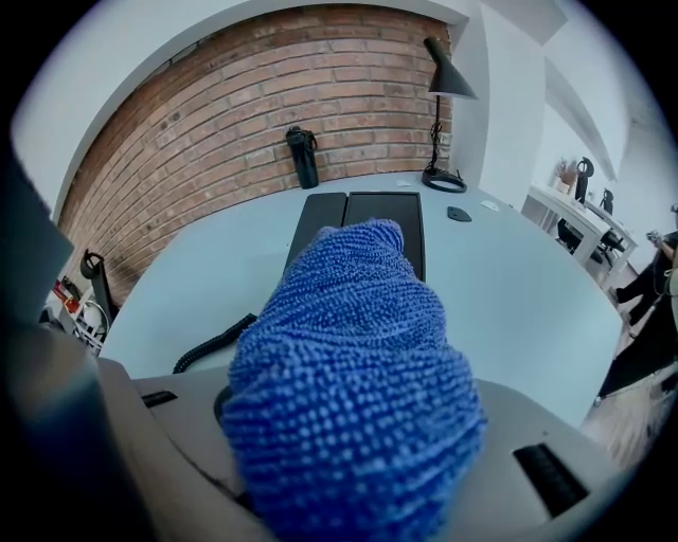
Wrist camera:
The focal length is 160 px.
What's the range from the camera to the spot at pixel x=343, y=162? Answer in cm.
54.5 cm
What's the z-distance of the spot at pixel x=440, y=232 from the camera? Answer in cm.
25.6 cm
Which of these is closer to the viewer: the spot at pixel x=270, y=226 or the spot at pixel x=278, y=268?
the spot at pixel x=278, y=268
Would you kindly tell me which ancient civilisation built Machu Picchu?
Machu Picchu was built by the Inca civilisation.
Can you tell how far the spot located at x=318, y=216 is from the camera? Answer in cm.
15.0 cm
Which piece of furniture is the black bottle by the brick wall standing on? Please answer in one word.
Table
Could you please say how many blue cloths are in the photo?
There is one blue cloth.
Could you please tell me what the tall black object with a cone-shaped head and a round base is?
A desk lamp
